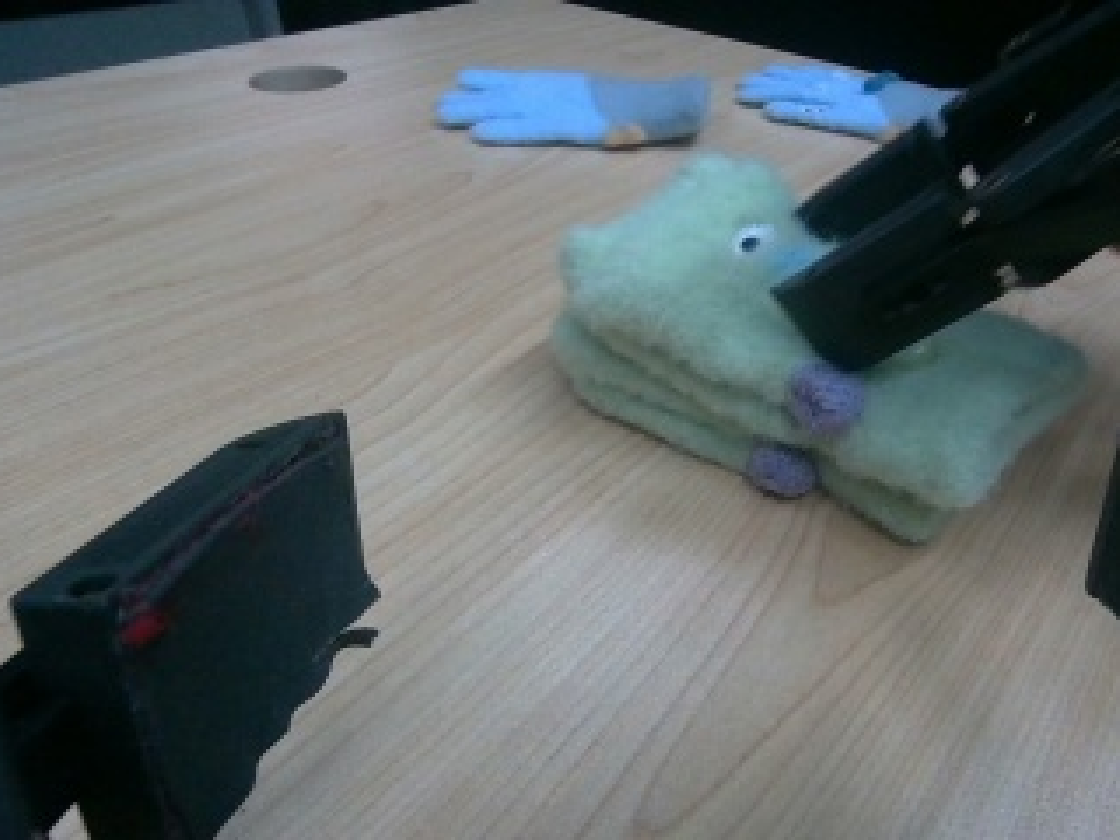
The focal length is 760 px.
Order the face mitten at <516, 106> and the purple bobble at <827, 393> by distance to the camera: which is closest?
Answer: The purple bobble is closest.
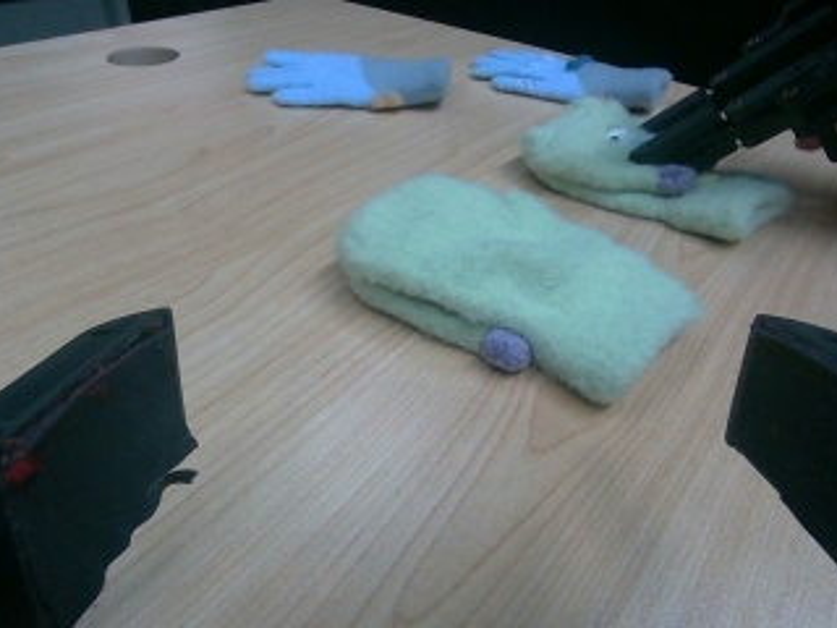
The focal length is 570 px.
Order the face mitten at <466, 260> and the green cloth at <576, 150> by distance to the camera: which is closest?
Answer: The face mitten is closest.
